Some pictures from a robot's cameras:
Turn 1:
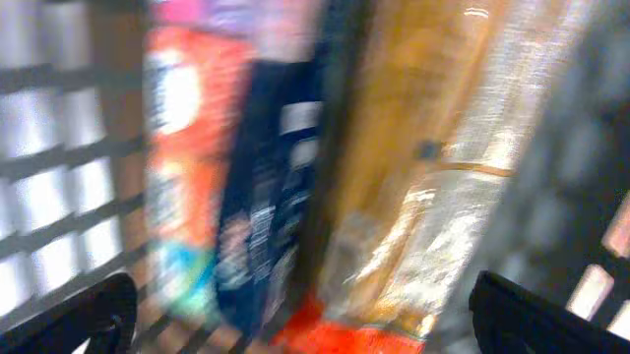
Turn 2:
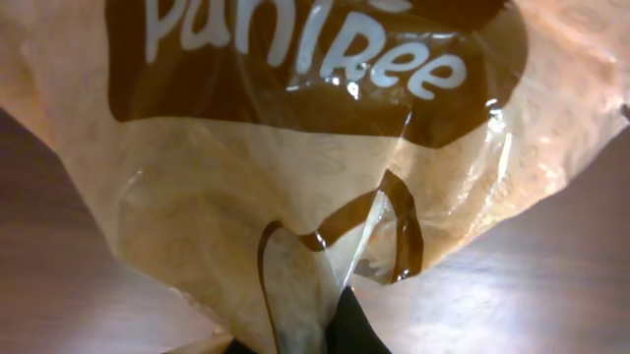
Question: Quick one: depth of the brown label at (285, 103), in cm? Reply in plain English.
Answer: In this image, the depth of the brown label at (285, 103) is roughly 22.1 centimeters.

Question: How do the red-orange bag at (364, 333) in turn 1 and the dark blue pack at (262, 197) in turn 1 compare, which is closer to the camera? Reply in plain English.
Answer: Of the red-orange bag at (364, 333) in turn 1 and the dark blue pack at (262, 197) in turn 1, the camera is closer to the dark blue pack.

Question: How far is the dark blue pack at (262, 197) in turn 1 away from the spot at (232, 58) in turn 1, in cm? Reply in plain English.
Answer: The actual distance between the dark blue pack at (262, 197) in turn 1 and the spot at (232, 58) in turn 1 is close to 6.2 centimeters.

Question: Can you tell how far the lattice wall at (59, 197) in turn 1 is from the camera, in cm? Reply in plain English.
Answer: The range from the camera to the lattice wall at (59, 197) in turn 1 is 15.4 centimeters.

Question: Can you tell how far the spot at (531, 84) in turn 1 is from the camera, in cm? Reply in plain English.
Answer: In camera coordinates, the spot at (531, 84) in turn 1 has a depth of 12.0 centimeters.

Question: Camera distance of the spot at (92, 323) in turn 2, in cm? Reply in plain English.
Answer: The distance between the lens and the spot at (92, 323) in turn 2 is 25.0 centimeters.

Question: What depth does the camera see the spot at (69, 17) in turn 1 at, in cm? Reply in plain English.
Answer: The camera depth at the spot at (69, 17) in turn 1 is 13.6 centimeters.

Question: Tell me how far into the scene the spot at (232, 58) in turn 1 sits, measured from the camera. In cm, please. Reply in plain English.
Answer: Measured from the camera, the spot at (232, 58) in turn 1 is 13.1 centimeters away.

